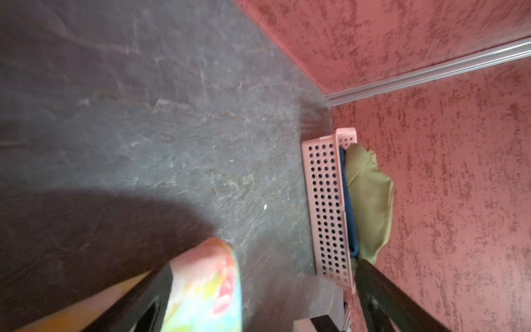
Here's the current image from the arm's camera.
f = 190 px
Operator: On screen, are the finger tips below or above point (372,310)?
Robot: above
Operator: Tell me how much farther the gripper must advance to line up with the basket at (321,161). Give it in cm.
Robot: around 30.0 cm
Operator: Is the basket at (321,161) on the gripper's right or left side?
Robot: right
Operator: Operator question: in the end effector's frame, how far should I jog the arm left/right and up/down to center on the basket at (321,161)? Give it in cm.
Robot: right: 12.6 cm and down: 9.0 cm
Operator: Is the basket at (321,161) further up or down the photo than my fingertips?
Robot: up
